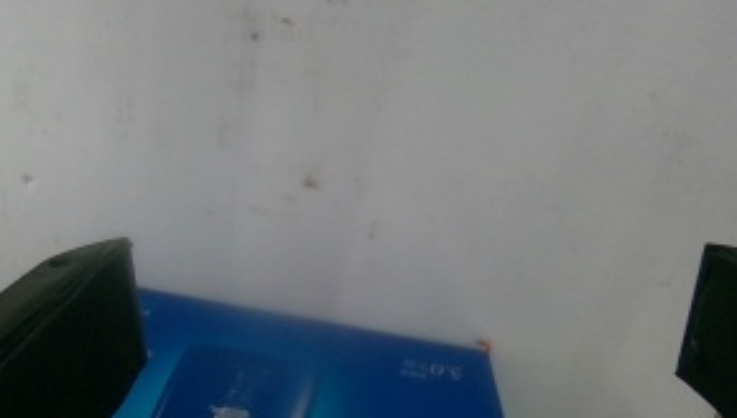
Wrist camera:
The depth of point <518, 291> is 30.5 cm.
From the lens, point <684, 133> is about 27.4 cm away.
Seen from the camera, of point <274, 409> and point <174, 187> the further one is point <174, 187>.
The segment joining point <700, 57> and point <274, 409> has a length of 25.3 cm.
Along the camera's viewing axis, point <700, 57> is 26.3 cm out.
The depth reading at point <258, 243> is 30.2 cm.
